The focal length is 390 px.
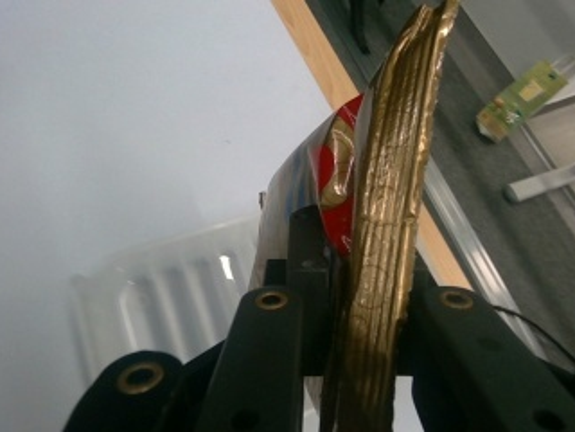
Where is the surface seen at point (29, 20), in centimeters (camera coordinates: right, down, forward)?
(-25.7, -19.5, 40.0)

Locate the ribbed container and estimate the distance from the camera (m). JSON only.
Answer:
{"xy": [169, 297], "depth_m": 0.330}

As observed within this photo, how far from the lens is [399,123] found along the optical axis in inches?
2.90

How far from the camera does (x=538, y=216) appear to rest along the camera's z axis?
1.316m

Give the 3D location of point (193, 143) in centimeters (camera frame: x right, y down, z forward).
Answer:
(-9.3, -7.2, 39.1)

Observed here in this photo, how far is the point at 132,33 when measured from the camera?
1.392ft

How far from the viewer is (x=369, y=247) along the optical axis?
0.242 ft

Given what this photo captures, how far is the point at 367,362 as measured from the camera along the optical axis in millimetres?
72

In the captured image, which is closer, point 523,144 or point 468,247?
point 468,247

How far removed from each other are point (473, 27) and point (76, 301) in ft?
5.725

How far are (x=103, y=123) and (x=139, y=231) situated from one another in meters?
0.115

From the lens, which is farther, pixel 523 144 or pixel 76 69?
pixel 523 144

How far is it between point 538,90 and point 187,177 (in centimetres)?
136.7

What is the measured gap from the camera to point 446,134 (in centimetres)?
136.5

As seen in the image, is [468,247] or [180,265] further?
[468,247]

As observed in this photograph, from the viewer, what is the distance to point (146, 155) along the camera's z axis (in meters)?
0.375

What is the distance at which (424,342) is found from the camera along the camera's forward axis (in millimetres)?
66

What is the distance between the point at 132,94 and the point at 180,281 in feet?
0.646
